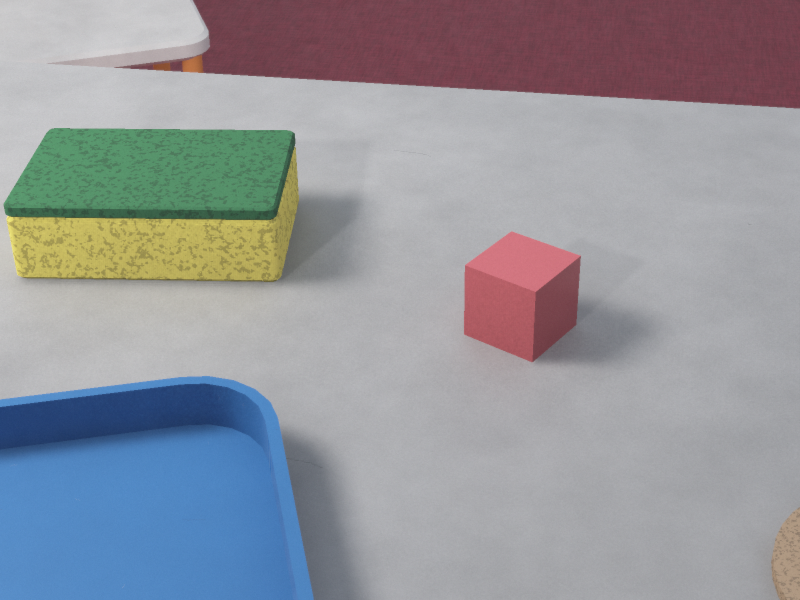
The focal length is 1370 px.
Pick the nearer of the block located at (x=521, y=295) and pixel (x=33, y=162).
the block located at (x=521, y=295)
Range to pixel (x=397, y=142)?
27.4in
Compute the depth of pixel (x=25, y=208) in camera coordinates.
22.5in
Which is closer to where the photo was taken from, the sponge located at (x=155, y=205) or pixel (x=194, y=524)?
pixel (x=194, y=524)
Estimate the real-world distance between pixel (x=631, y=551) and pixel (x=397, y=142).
12.2in
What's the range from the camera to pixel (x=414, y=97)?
29.2in
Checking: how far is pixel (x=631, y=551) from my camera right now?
17.5in
